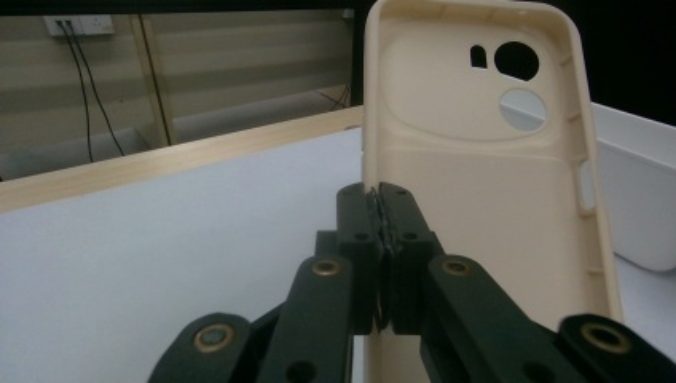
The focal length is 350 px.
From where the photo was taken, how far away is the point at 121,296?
0.239m

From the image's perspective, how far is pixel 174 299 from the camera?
241mm

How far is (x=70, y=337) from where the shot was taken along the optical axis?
0.213 meters

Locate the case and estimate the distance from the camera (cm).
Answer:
[479,160], 11.7 cm

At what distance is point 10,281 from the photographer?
241 mm

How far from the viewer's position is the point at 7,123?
1.094 metres

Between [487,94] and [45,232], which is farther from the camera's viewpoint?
[45,232]

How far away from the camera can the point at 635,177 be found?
0.273 metres

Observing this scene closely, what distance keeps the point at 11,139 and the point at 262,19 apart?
3.214 feet

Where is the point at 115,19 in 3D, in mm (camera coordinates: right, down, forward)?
(-734, -566, 1130)

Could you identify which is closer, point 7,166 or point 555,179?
point 555,179

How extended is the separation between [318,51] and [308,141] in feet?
4.590

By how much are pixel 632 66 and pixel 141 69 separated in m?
1.482

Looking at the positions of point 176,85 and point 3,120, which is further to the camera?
point 176,85

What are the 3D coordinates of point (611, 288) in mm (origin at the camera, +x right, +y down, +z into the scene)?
(80, 28, 100)

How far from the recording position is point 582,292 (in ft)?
0.341

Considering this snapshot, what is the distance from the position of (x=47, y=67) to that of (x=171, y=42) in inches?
15.39

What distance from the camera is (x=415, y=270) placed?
68 millimetres
